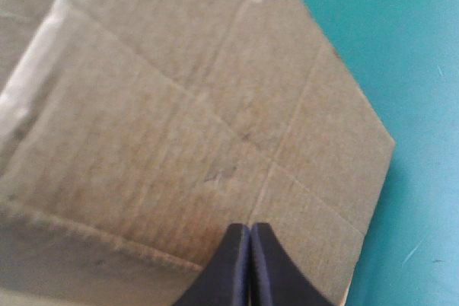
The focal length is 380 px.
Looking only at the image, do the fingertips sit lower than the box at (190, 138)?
yes
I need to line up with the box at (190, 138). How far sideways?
0.017m to the left
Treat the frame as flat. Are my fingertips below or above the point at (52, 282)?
above
